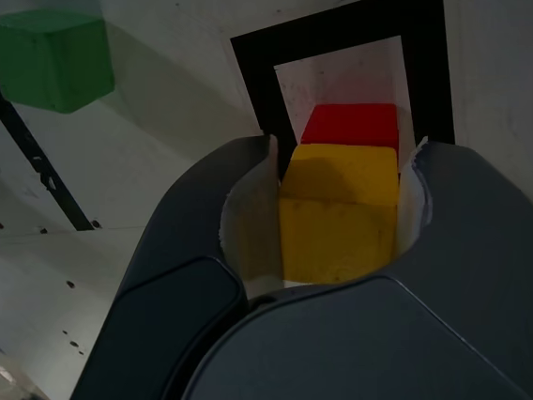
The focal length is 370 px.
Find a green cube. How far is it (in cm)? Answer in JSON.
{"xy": [48, 54], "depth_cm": 17.0}
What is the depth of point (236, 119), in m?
0.206
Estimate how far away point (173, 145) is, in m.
0.228
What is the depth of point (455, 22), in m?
0.153
